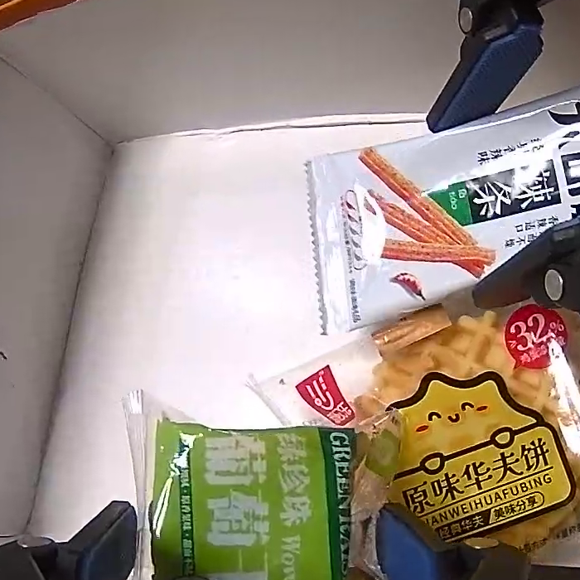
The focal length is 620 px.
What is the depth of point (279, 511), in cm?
13.9
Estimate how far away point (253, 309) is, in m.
0.250
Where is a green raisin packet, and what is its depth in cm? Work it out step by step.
Location: (250, 536)
Opposite edges: (143, 522), (365, 540)
Size in pixels = √((365 - 143)² + (540 - 522)²) = 223 px
Physical size ≈ 5.3 cm
Distance = focal length × physical size / size in pixels = 620 × 5.3 / 223 = 14.7 cm
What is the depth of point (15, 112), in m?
0.240
